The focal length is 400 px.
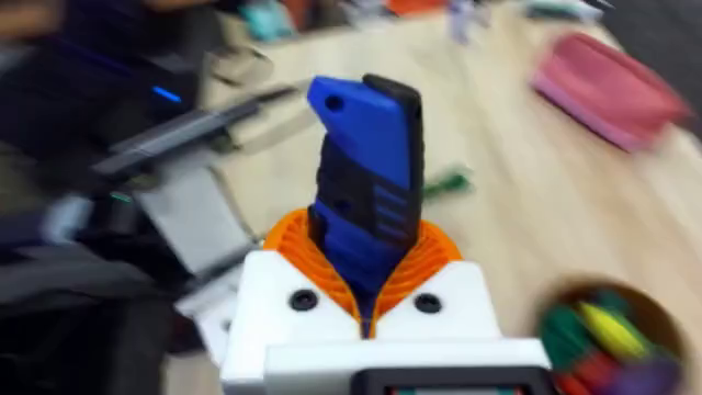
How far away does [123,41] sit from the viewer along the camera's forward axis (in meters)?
0.77

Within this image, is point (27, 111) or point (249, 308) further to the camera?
point (27, 111)

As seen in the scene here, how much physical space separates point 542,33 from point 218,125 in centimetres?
71.3

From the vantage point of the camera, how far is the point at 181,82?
2.463 ft

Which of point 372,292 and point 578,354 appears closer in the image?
point 372,292

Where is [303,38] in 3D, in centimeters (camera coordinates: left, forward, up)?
(11.1, 84.2, 32.1)

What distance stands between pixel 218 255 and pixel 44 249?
0.19m

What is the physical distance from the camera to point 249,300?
0.13 m

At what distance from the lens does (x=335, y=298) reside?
140 millimetres

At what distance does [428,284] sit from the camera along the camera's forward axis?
14.2 cm

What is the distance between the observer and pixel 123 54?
2.522 ft

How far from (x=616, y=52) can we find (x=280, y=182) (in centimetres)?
54.9

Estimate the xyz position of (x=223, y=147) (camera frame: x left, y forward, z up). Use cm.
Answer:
(10.6, 31.9, 3.5)

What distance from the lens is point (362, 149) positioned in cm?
16.0

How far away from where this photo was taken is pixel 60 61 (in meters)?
0.81

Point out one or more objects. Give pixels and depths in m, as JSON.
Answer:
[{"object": "screwdriver", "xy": [368, 165], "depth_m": 0.162}]

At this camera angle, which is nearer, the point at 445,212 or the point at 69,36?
the point at 445,212

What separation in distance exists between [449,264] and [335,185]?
5.6cm
